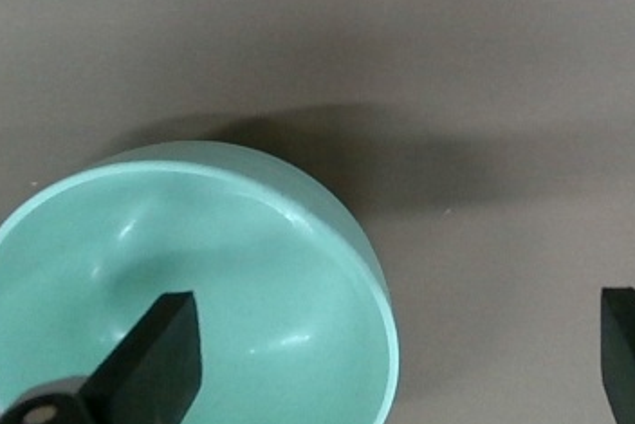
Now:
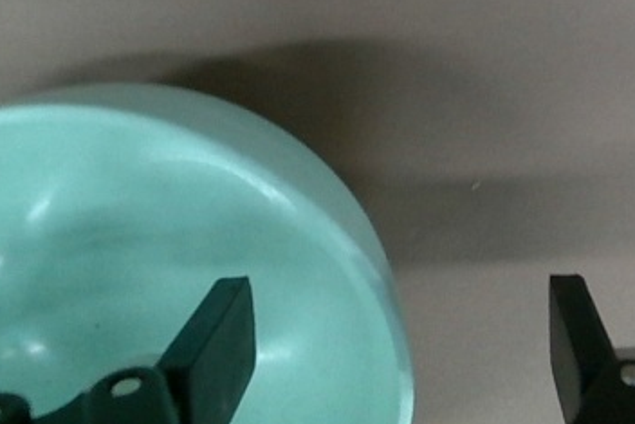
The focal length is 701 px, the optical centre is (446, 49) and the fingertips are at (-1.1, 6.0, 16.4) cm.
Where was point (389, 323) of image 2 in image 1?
[383, 315]
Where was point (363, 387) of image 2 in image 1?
[363, 365]
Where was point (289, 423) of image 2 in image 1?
[308, 389]
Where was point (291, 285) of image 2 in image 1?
[307, 287]
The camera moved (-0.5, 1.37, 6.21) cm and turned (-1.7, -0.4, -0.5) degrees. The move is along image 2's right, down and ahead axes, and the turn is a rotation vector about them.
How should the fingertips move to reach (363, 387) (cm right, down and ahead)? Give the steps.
Same point in image 1: (363, 365)
Lens distortion: small
With the camera's turn undone = (363, 365) rotated by (1.7, 0.4, 0.5) degrees = (366, 339)
Parallax in y = 339 − 387 = -48 px
Pixels from centre = 339 − 49 = 290 px
Depth = (focal length × move down − pixels from centre × move ahead) ÷ parallax = (701 × 1.37 − 290 × 6.21) ÷ (-48) = (960.37 − 1800.9) ÷ (-48) = -840.53 ÷ (-48) = 17.5 cm
Right of the camera = (x − centre x) × depth ÷ focal length = (363 − 446) × 17.5 ÷ 701 = -2.1 cm
Down from the camera = (y − centre y) × depth ÷ focal length = (387 − 49) × 17.5 ÷ 701 = 8.4 cm
From the fingertips = (right, down, depth) − fingertips = (-2.1, 8.4, 17.5) − (-1.1, 6.0, 16.4) = (-1.0, 2.4, 1.1) cm
Would closing now pinch that exact spot? no
